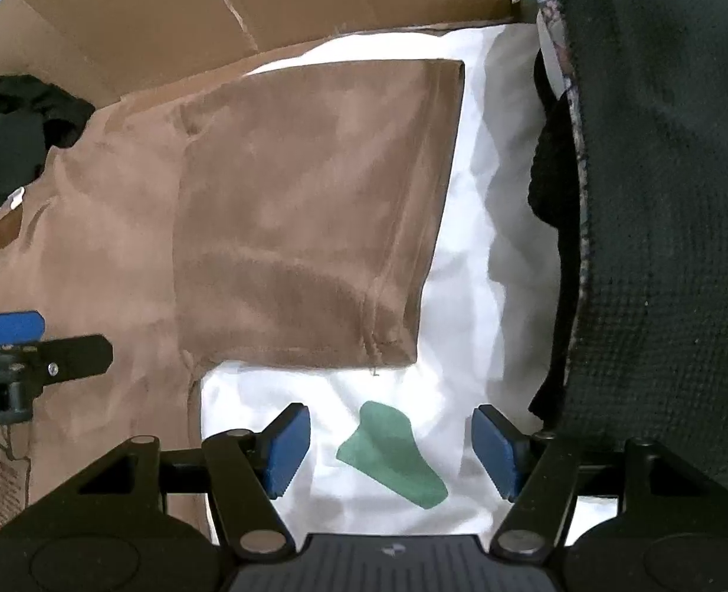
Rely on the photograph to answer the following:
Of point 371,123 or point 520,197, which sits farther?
point 371,123

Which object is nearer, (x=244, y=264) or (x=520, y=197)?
(x=520, y=197)

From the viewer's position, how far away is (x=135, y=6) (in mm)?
309

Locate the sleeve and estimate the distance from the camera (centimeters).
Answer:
[305, 218], 23.5 centimeters

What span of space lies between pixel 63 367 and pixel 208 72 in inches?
13.62

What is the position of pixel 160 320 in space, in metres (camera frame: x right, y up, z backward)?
(-0.123, -0.014, -0.246)

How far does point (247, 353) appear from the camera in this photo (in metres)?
0.217

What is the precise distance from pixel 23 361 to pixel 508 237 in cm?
22.5

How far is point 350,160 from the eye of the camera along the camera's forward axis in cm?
23.9

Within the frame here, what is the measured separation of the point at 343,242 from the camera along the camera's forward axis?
224 mm

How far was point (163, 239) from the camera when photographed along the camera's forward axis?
27.1 centimetres

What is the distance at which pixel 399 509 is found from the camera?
176mm

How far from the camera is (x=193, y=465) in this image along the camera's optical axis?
0.277 ft

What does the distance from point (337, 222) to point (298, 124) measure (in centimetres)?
7.7

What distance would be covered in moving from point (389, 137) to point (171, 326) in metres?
0.164

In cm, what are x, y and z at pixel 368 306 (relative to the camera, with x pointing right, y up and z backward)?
(0.2, -0.5, -20.5)

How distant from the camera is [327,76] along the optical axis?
0.843 feet

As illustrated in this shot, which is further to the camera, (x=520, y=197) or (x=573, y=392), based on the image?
(x=520, y=197)
